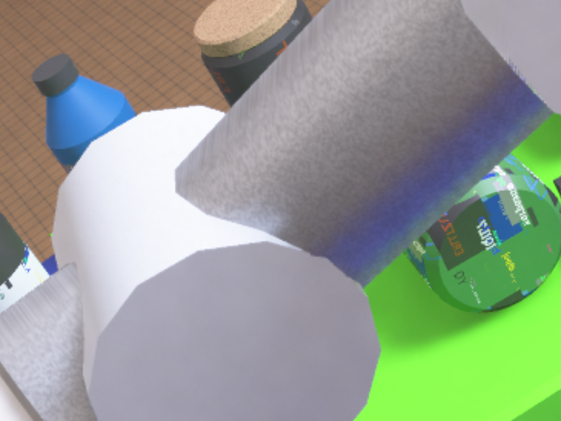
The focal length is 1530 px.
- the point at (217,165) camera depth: 488 millimeters
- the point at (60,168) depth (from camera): 2955 millimeters
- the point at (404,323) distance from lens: 895 millimeters
